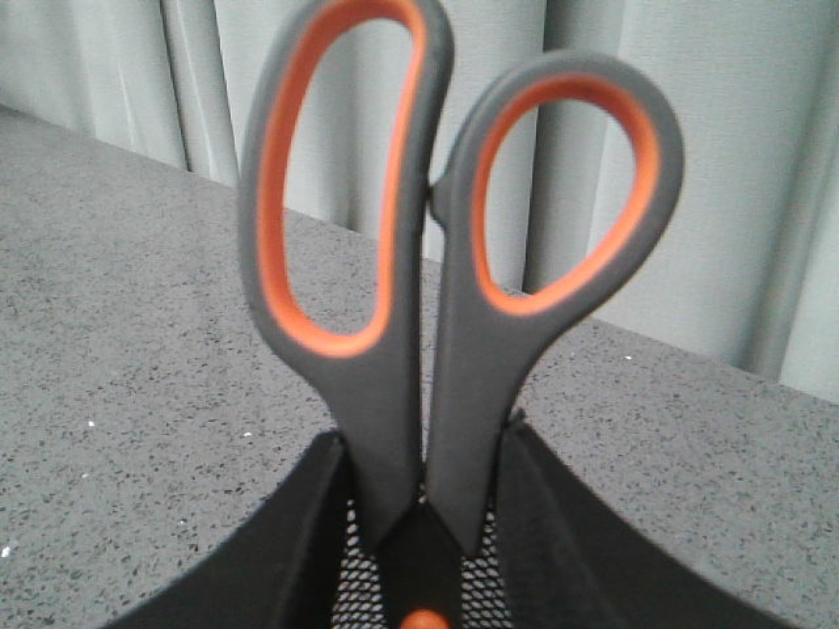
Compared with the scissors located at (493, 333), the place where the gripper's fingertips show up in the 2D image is lower.
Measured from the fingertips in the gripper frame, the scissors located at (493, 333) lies 1.0 cm right, 3.1 cm up and 0.8 cm back.
